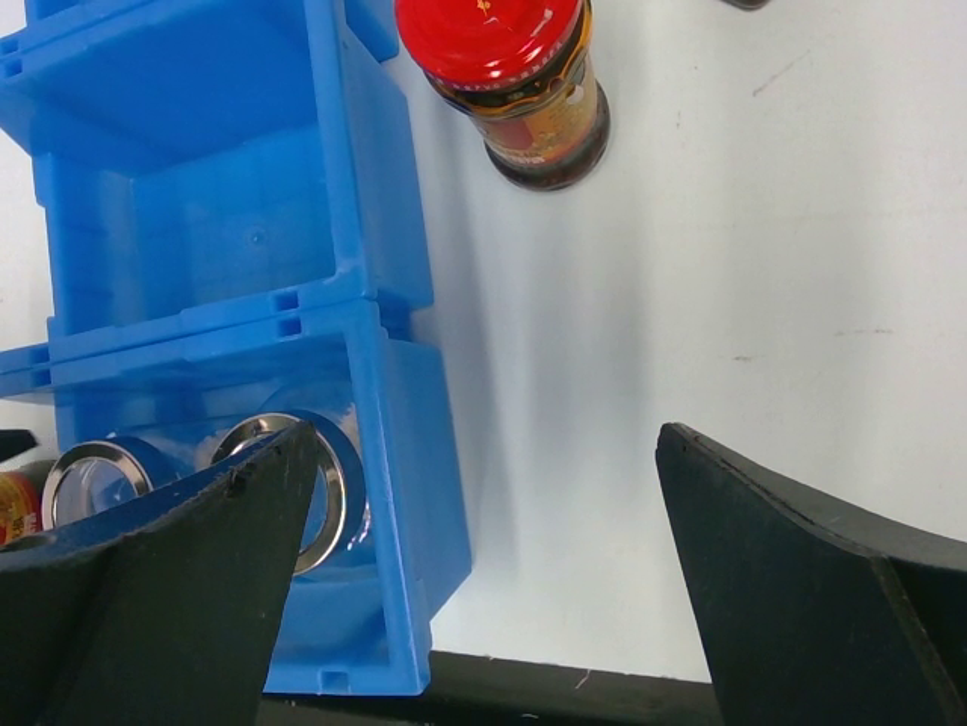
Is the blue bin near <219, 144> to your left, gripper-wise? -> Yes
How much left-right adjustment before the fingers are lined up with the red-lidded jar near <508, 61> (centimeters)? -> From here, 0.7 centimeters to the right.
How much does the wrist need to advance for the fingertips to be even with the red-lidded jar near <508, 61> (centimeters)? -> 11.8 centimeters.
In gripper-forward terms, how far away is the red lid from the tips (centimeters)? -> 12.3 centimeters.
